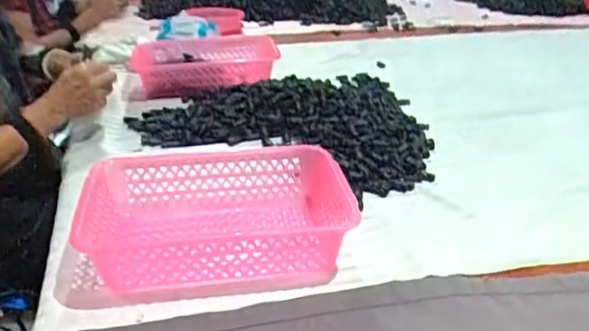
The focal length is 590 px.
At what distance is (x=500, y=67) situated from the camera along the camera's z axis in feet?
5.083

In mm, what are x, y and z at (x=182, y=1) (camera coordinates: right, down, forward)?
(-364, -535, 1931)

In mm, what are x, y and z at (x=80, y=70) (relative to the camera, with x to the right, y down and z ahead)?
(-364, -161, 1010)

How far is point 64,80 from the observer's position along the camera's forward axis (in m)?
0.972

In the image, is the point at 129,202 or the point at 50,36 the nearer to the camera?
the point at 129,202

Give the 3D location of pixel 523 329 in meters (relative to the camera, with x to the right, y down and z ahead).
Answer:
(0.228, 0.163, 0.590)

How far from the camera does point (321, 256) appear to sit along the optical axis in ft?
2.189

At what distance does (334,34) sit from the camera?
1844mm

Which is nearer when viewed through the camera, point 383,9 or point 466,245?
point 466,245

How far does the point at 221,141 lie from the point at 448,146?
389 millimetres

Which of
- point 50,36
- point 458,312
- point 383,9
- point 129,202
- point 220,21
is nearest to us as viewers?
point 458,312

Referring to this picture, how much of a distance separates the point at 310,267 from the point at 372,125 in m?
0.407

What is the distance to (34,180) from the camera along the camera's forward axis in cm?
96.1

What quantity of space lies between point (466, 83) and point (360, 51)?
0.269 m

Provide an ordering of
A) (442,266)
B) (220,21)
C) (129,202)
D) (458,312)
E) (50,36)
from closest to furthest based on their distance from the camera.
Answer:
(458,312) → (442,266) → (129,202) → (220,21) → (50,36)

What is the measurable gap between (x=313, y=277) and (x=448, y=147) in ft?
1.443

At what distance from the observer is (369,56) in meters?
1.421

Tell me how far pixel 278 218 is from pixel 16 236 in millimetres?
449

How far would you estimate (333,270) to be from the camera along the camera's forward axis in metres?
0.683

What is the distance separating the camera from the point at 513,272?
2.266 ft

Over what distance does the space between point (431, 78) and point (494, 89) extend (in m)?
0.163

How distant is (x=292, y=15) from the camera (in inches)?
77.71
